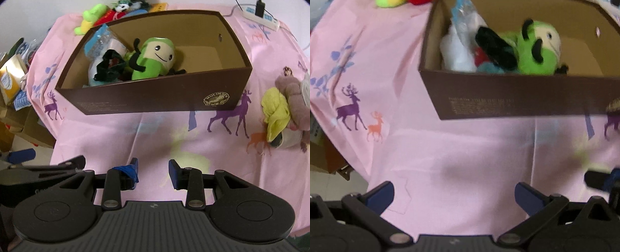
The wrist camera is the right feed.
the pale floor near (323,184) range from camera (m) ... 1.049
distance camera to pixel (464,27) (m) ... 0.268
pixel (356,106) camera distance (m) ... 0.388
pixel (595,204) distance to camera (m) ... 0.074
